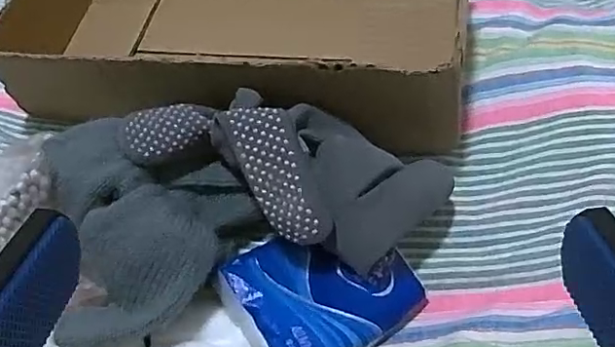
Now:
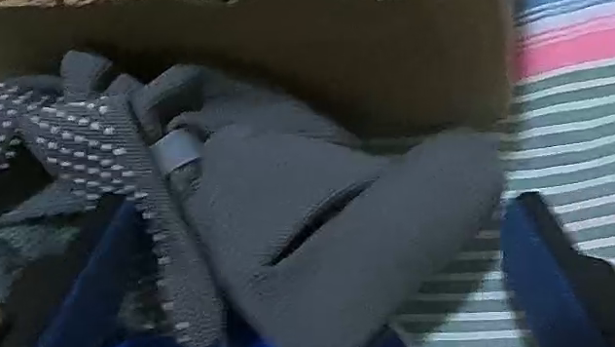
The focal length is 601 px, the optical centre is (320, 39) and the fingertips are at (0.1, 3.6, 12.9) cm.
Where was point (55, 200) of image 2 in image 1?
[211, 174]
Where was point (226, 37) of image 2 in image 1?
[324, 90]
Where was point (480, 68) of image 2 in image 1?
[445, 116]
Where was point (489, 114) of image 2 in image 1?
[447, 146]
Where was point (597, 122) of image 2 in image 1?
[505, 154]
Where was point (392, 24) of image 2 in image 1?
[407, 90]
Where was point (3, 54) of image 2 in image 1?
[139, 93]
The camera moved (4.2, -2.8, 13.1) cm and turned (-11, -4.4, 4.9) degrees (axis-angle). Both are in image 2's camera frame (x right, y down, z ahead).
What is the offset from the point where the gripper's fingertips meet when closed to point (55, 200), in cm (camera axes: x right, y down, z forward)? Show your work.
In image 1: (211, 174)
Lens distortion: too large to triangulate
Depth by eye ≈ 12.7 cm
Right of the camera ≈ -6.2 cm
Down from the camera ≈ 3.7 cm
From the fingertips = (right, down, depth) - fingertips = (-6.2, 3.7, 12.7) - (0.1, 3.6, 12.9) = (-6.3, 0.1, -0.2) cm
Between the fingers? no
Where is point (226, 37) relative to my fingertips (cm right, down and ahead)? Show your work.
In image 1: (324, 90)
Lens distortion: small
Corrected for the turn = (324, 90) rotated by (11, 4.4, -4.9) degrees = (370, -28)
Shift in x = 370 - 226 = 144 px
Pixels from centre = 370 - 320 = 50 px
Depth = (focal length · move right - pixels from centre · move ahead) / shift = (601 · 4.2 - 50 · 13.1) / 144 = (2524.2 - 655) / 144 = 1869.2 / 144 = 13.0 cm
Right of the camera = (x - centre x) · depth / focal length = (226 - 320) · 13.0 / 601 = -2.0 cm
Down from the camera = (y - centre y) · depth / focal length = (37 - 39) · 13.0 / 601 = 0.0 cm
From the fingertips = (right, down, depth) - fingertips = (-2.0, 0.0, 13.0) - (0.1, 3.6, 12.9) = (-2.1, -3.6, 0.1) cm
Between the fingers? no
